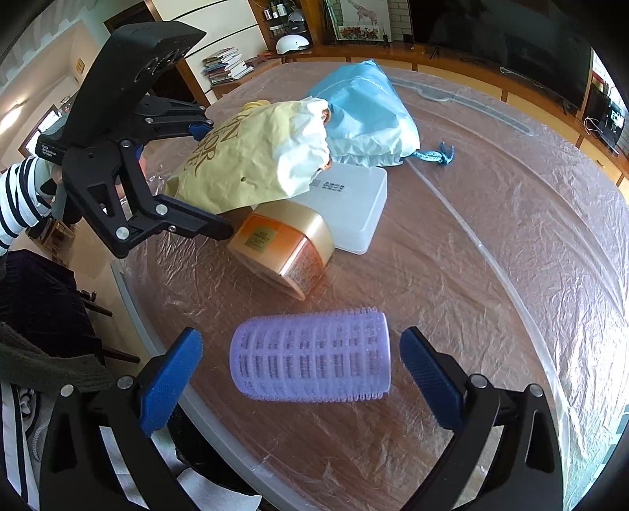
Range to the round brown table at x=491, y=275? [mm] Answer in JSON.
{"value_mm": 114}
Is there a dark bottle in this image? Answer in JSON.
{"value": false}
